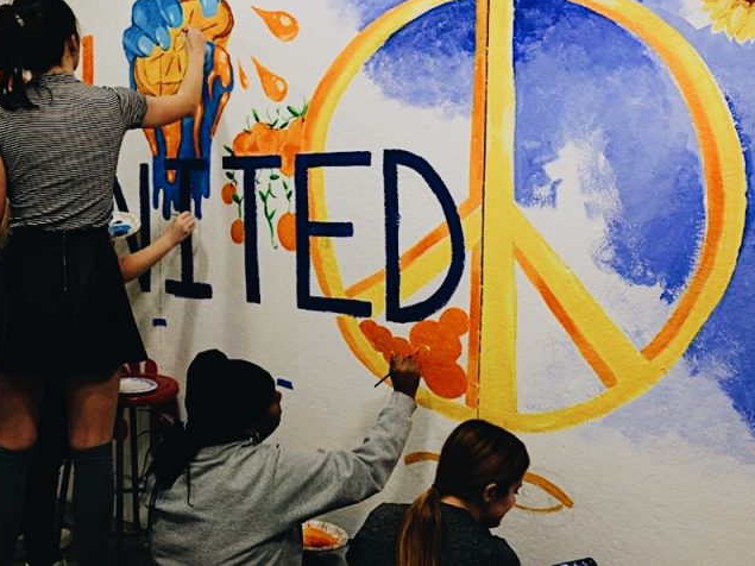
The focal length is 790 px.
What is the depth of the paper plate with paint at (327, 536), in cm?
210.4
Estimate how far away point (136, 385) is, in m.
2.438
